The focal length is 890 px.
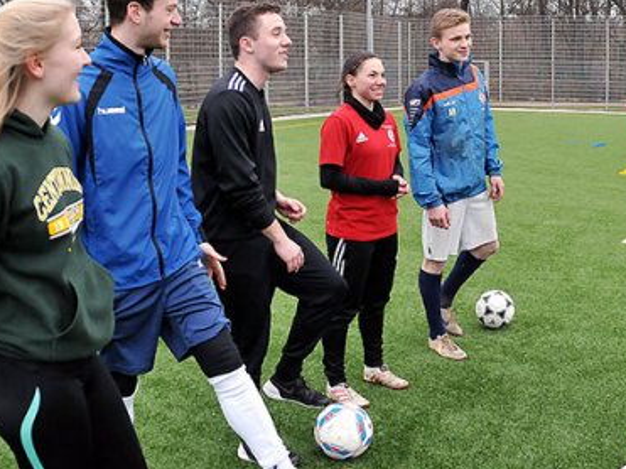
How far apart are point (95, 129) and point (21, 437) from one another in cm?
108

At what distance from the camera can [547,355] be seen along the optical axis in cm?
537

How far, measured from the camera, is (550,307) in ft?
20.9

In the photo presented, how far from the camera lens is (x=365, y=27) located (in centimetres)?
2555

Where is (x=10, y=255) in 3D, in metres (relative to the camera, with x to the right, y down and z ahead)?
(-0.76, 0.05, 2.32)

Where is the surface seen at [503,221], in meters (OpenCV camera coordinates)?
(2.07, -0.14, 9.52)

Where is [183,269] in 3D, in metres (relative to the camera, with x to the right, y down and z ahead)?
(-0.46, 0.12, 3.21)

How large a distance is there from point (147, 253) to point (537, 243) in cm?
599

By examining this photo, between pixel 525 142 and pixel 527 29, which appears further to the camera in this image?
pixel 527 29

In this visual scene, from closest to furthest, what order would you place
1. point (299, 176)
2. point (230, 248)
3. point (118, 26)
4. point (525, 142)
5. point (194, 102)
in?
point (118, 26), point (230, 248), point (299, 176), point (525, 142), point (194, 102)

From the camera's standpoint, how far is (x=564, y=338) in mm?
5684

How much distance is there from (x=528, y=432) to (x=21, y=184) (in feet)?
9.50

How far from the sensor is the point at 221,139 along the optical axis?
3673 mm

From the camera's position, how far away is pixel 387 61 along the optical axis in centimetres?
2673

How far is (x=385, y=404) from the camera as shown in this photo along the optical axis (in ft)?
15.5

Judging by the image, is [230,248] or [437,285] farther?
[437,285]

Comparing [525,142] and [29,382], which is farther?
[525,142]

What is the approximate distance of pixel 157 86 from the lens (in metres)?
3.21

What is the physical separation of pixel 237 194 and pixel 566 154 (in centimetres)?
1295

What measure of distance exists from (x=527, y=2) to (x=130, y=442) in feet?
153

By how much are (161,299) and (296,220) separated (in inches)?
48.5

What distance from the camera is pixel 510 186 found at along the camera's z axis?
1199cm

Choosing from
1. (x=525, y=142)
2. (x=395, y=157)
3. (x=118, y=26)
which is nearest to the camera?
(x=118, y=26)
